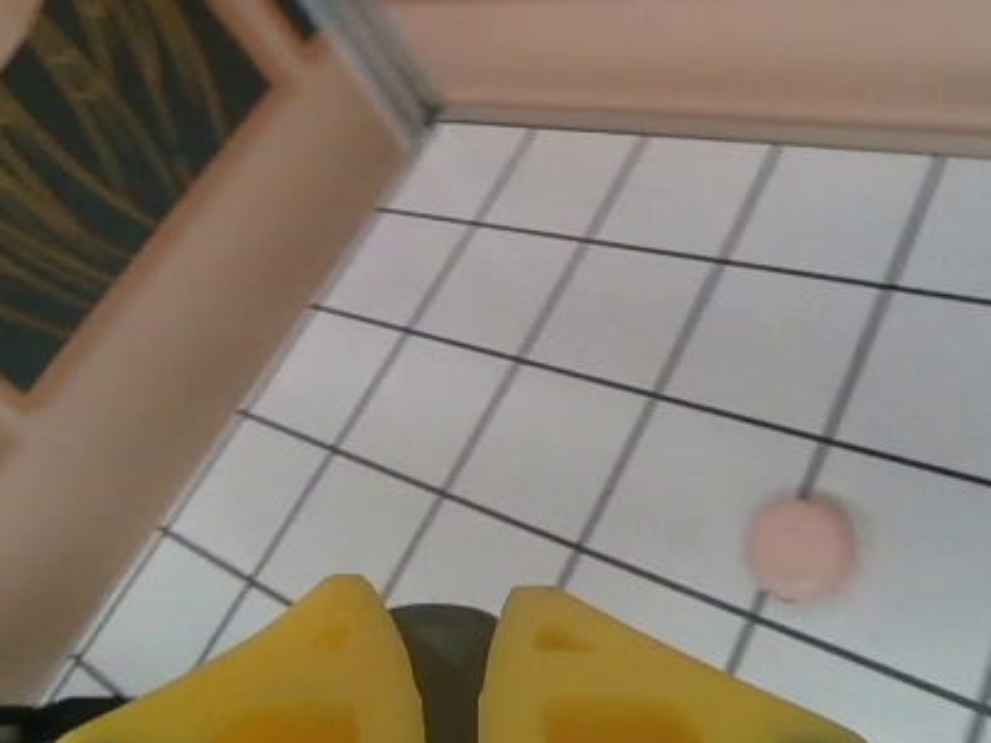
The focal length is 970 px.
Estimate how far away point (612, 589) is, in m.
0.50
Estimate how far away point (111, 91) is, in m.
0.69
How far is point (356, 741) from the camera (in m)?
0.07
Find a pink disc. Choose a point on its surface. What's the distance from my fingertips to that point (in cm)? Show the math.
Where the fingertips would meet: at (452, 647), depth ≈ 9.3 cm
Pink disc: at (800, 545), depth ≈ 45.6 cm
Forward = object depth - fingertip depth = 45.6 - 9.3 = 36.3 cm
Right of the fingertips ≈ 17.3 cm
Down from the fingertips ≈ 8.7 cm
Straight-line distance = sqrt(forward^2 + right^2 + down^2) = sqrt(36.3^2 + 17.3^2 + 8.7^2) = 41.1 cm
